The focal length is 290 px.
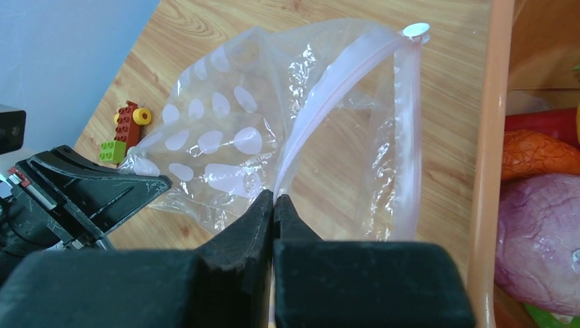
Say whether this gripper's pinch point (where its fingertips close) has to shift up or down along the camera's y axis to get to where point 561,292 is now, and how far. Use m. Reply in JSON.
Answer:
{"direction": "down", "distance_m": 0.048}

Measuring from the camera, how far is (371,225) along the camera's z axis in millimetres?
303

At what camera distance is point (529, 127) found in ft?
0.664

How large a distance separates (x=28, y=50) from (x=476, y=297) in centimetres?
67.4

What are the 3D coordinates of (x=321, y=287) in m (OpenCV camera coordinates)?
(0.004, 0.013, 0.031)

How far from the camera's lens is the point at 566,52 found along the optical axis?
23.5 cm

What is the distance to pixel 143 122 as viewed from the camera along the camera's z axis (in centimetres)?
47.5

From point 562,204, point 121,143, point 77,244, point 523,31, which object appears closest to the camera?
point 562,204

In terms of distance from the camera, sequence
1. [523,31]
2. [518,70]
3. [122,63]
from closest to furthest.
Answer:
[523,31], [518,70], [122,63]

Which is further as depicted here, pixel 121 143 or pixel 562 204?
pixel 121 143

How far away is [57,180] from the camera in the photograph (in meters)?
0.267

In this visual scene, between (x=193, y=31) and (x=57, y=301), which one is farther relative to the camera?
(x=193, y=31)

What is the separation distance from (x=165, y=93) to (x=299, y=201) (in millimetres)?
306

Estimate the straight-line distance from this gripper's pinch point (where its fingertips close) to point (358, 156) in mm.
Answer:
194

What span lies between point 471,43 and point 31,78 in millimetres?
671

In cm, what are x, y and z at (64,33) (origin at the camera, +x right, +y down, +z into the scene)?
(-38.9, -22.5, 50.7)

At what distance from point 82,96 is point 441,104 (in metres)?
0.628

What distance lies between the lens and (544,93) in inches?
9.52

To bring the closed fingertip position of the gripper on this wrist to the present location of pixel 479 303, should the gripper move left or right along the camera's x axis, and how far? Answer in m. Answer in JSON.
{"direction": "right", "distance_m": 0.083}

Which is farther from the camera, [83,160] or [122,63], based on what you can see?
[122,63]

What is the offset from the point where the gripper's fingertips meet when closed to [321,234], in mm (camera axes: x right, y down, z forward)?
(44, 62, 174)

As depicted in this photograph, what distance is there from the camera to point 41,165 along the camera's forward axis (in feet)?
0.871

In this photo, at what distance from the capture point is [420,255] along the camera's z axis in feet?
0.111

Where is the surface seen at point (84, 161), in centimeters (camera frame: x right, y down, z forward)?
(-21.0, -0.1, 30.2)

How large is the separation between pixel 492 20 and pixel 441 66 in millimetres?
182

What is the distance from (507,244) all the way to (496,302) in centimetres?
10.8

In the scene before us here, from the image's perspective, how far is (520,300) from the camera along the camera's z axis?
0.165 m
